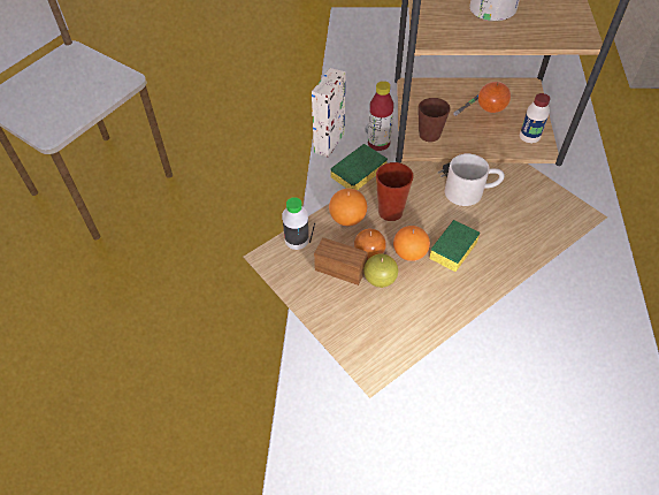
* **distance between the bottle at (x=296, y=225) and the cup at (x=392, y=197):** 0.2 m
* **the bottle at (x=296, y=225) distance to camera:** 1.2 m
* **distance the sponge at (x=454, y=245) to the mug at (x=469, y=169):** 0.2 m
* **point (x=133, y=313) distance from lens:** 2.0 m
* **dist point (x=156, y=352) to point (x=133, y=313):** 0.2 m
